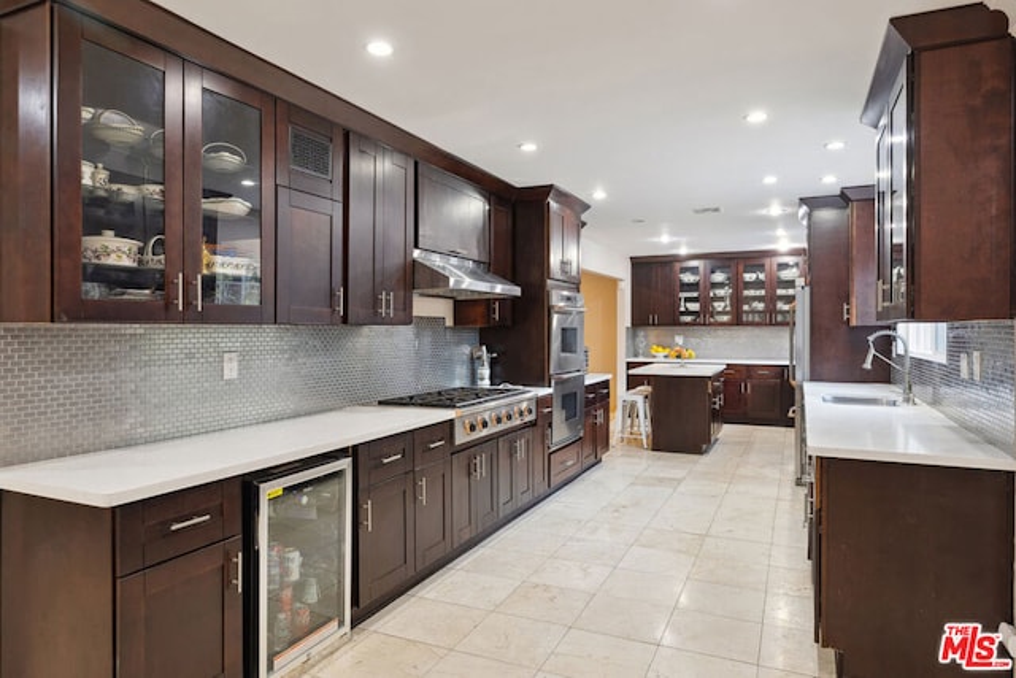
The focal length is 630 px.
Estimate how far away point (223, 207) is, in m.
2.577
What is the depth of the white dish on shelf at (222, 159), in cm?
257.0
